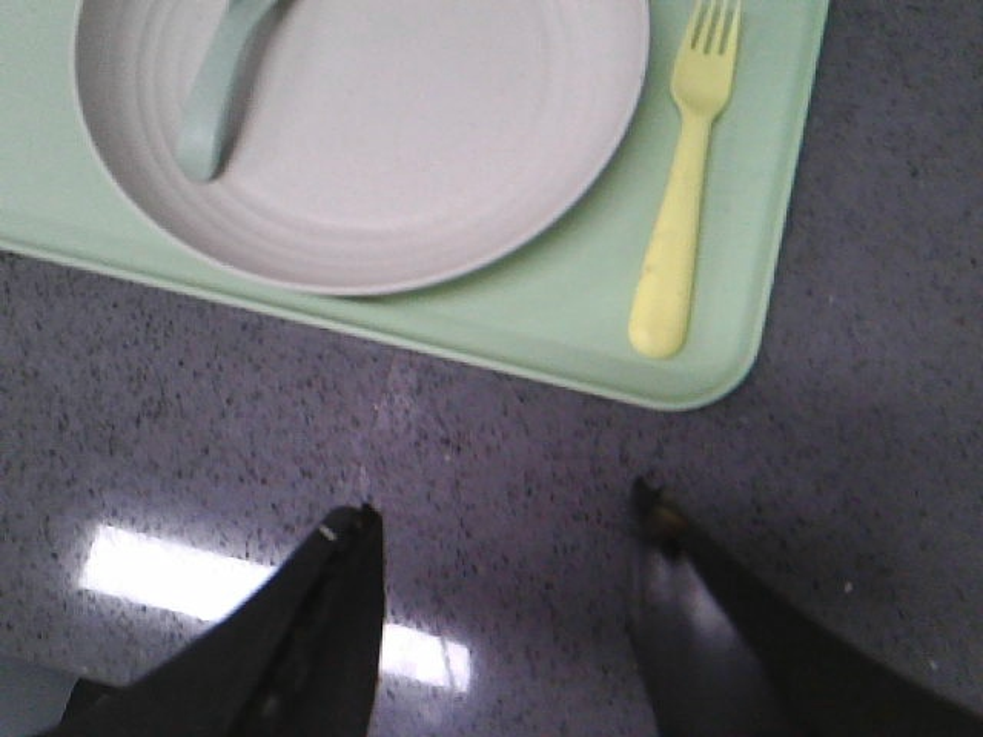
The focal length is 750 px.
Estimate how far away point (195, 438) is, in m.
0.293
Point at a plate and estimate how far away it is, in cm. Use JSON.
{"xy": [418, 137], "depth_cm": 31.6}
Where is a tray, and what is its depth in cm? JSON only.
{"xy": [541, 315], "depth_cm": 30.0}
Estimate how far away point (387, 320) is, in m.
0.296
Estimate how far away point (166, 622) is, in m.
0.278
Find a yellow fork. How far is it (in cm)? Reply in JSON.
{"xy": [708, 52], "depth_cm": 32.4}
